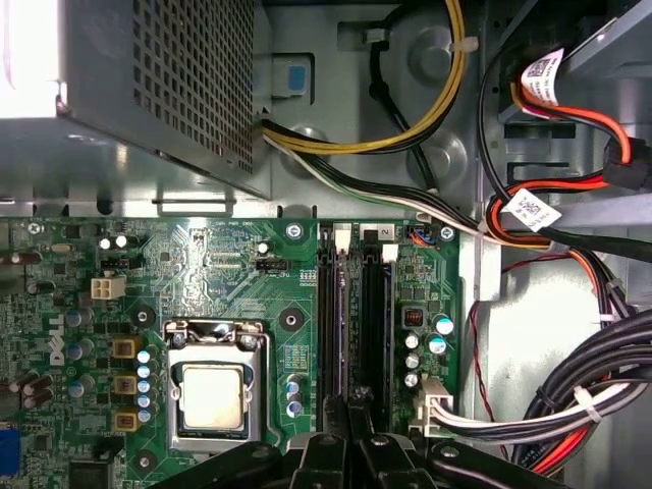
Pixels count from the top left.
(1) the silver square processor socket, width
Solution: 3.1 centimeters wide.
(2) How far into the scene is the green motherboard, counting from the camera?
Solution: Roughly 20.4 centimeters from the viewpoint.
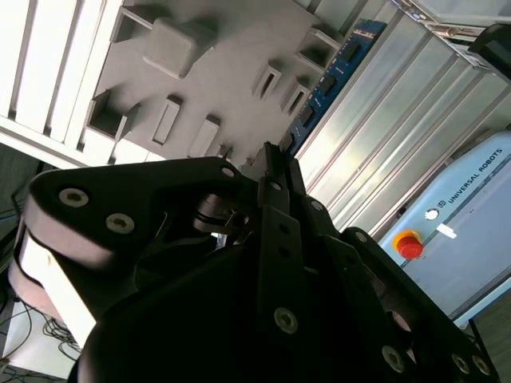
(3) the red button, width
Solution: 3.0 centimeters wide.
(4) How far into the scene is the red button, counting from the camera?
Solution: Roughly 39.4 centimeters from the viewpoint.
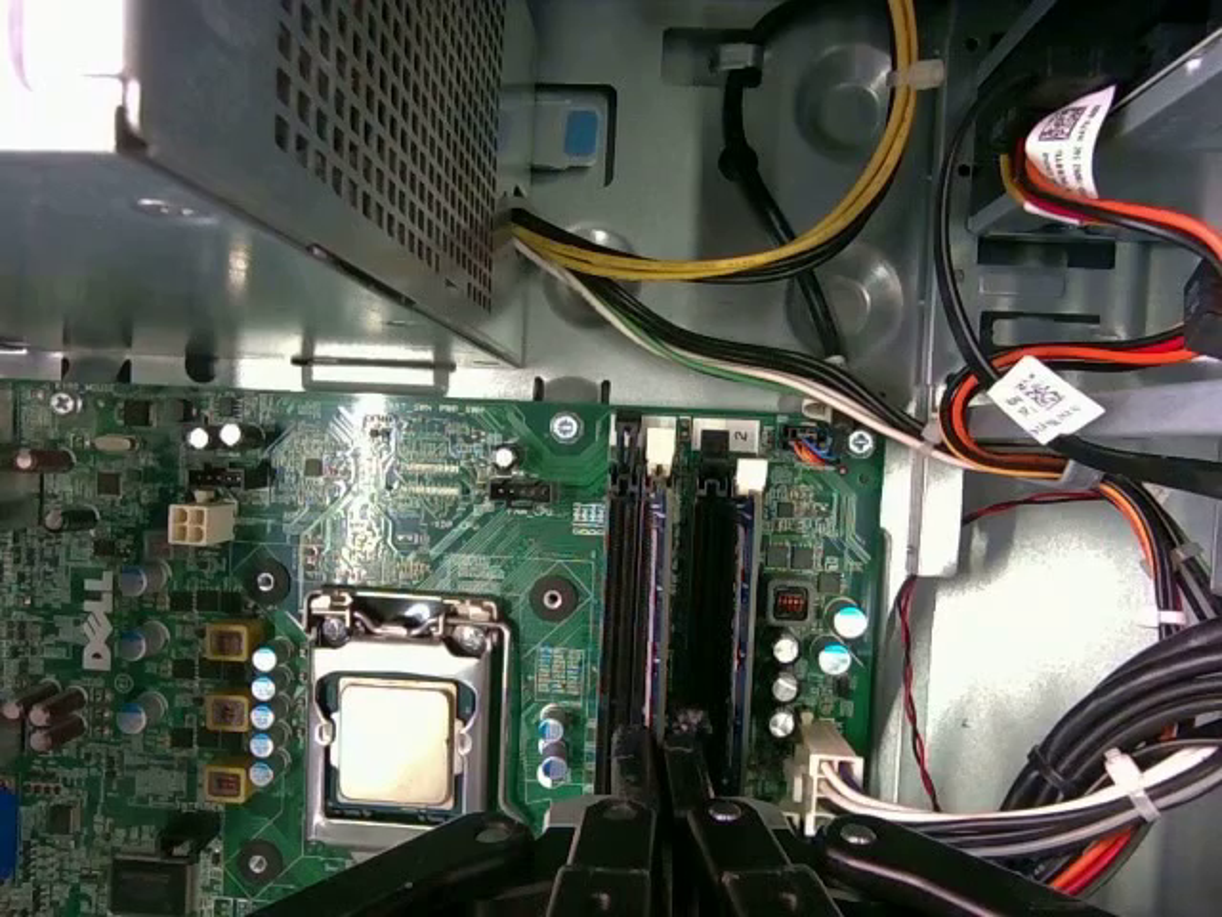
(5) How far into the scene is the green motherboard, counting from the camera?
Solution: Roughly 18.6 centimeters from the viewpoint.
